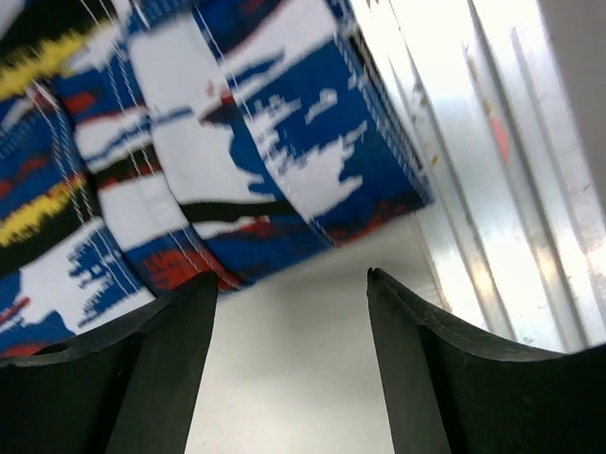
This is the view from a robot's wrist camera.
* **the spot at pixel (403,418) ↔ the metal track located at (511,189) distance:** 113 millimeters
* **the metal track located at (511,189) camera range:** 162 millimeters
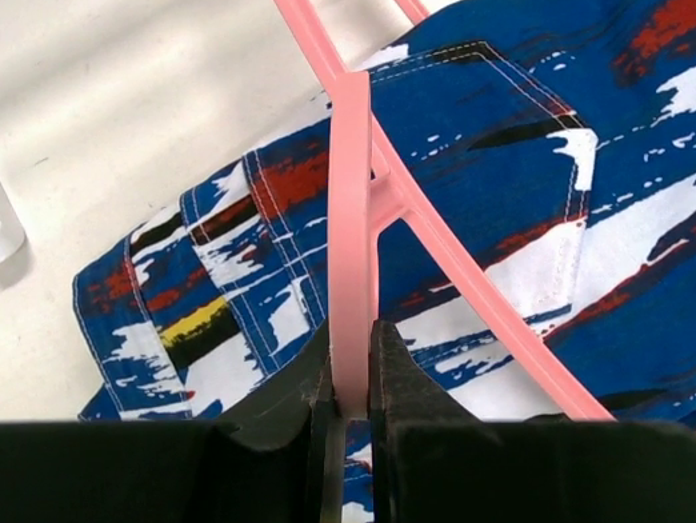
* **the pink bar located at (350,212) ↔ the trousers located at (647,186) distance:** 211 millimeters
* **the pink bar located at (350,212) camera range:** 104 millimeters
